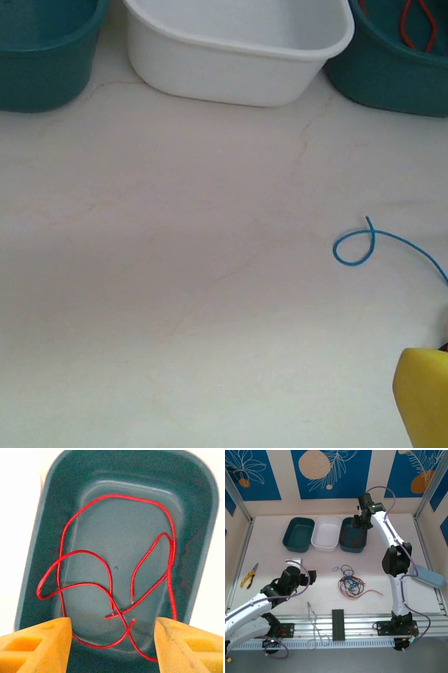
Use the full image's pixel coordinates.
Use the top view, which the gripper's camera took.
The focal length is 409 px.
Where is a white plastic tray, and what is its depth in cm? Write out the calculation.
Position in the image: (234, 76)
Opposite edges: (128, 39), (349, 39)
Span in pixels = 349 - 128 = 221 px
Actual span ≈ 14.9 cm
Depth = focal length × actual span / span in pixels = 409 × 14.9 / 221 = 27.6 cm
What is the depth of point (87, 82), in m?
0.287
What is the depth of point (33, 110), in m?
0.267
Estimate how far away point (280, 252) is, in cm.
26.0
